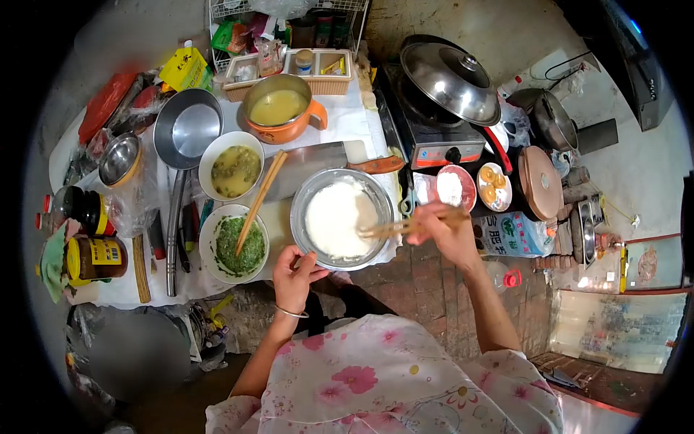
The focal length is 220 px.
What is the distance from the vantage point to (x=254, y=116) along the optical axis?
397 millimetres

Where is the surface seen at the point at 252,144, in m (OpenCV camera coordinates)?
(-0.217, -0.165, 0.381)

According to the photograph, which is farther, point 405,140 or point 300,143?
point 405,140

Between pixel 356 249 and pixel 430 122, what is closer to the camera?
pixel 356 249

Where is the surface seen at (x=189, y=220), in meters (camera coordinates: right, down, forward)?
(-0.373, -0.016, 0.375)

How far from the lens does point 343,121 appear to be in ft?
1.54

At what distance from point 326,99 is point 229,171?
11.01 inches

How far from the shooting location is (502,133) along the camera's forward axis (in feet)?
2.41

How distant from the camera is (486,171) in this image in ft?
2.26

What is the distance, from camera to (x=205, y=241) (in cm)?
33.0

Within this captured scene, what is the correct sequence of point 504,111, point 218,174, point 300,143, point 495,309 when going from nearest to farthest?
point 495,309 < point 218,174 < point 300,143 < point 504,111

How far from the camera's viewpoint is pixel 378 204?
43.0 centimetres

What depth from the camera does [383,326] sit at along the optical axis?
34.4cm

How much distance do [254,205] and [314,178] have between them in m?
0.12

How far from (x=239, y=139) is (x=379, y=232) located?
13.20 inches

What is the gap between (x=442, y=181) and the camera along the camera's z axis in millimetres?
663

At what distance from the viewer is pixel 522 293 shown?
167.9 cm

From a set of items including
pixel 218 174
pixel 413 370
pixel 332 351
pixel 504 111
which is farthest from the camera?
pixel 504 111

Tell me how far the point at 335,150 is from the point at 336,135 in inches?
1.86

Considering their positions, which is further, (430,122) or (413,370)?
(430,122)

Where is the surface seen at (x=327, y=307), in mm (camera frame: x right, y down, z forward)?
(-199, 462, 1213)

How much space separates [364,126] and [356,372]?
488 millimetres

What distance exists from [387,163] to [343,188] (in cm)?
10.8
